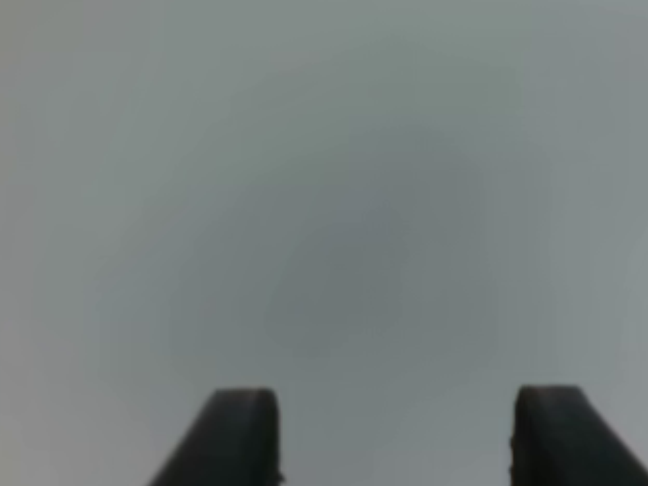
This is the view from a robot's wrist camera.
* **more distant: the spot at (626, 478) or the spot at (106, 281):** The spot at (106, 281)
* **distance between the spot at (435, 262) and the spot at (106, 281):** 4.7 in
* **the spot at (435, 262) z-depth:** 18.0 in
